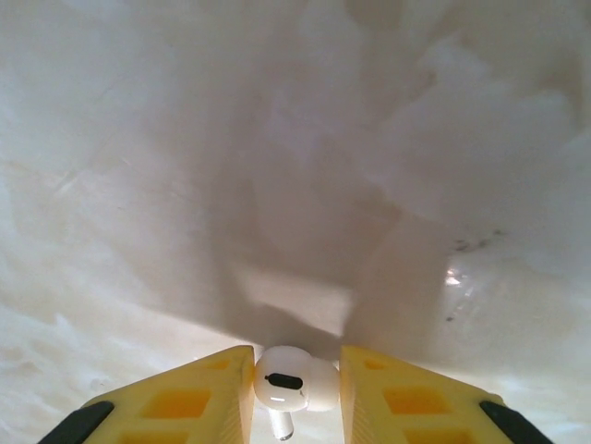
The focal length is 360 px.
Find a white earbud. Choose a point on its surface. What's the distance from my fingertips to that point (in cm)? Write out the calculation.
Where the fingertips would meet: pixel (298, 363), depth ≈ 9.3 cm
White earbud: pixel (294, 381), depth ≈ 8.8 cm
Ahead = object depth - fingertip depth = 8.8 - 9.3 = -0.5 cm
Right of the fingertips ≈ -0.1 cm
Down from the fingertips ≈ 0.2 cm
Total distance = √(ahead² + right² + down²) = √((-0.5)² + (-0.1)² + 0.2²) = 0.5 cm
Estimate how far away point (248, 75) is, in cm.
6.8
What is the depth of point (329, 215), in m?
0.078
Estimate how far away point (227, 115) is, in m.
0.072
